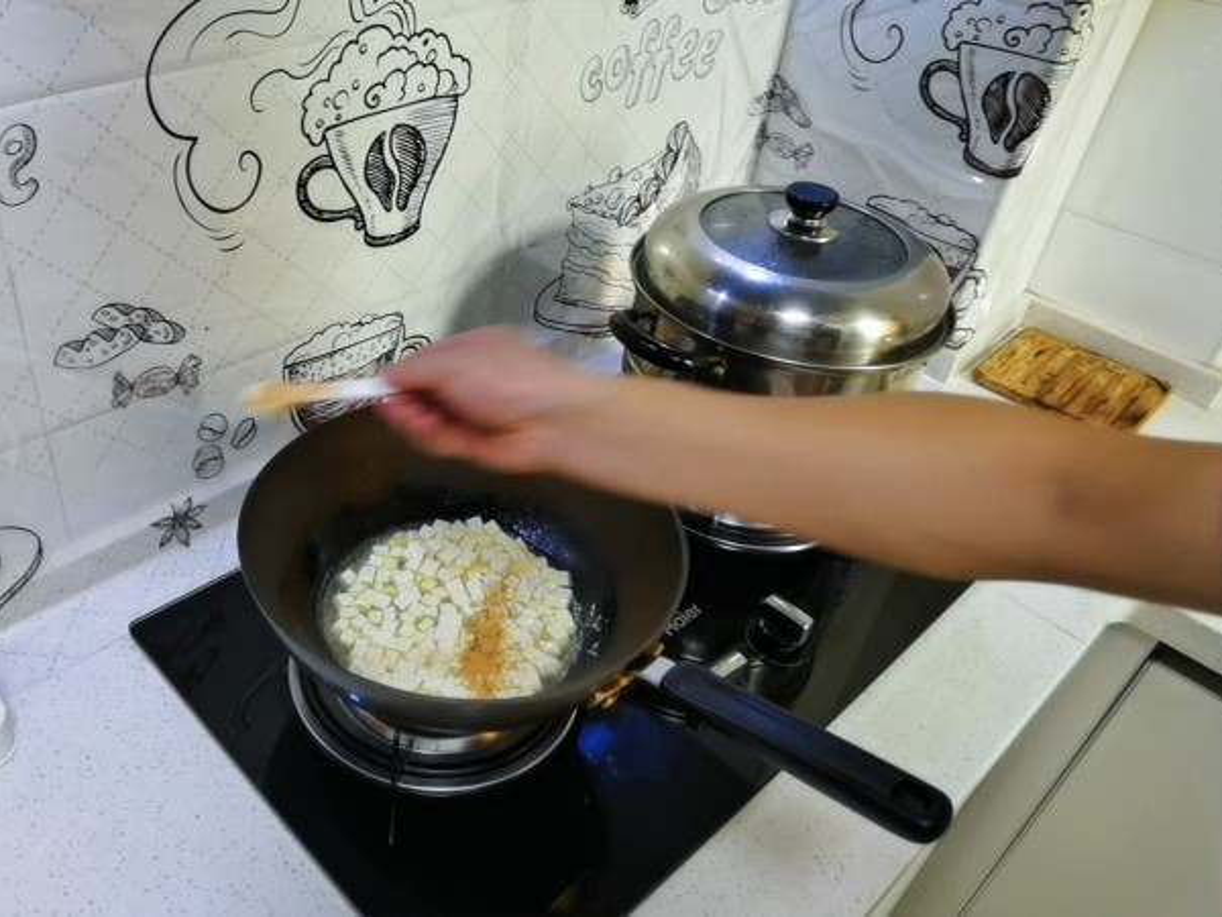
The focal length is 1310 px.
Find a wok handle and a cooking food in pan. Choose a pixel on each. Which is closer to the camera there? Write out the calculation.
Wok handle: at (809, 752), depth ≈ 78.2 cm
Cooking food in pan: at (453, 612), depth ≈ 94.1 cm
Depths: 78.2 < 94.1
Closer: wok handle
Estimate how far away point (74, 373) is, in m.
0.882
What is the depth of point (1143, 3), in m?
1.132
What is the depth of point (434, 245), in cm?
105.7
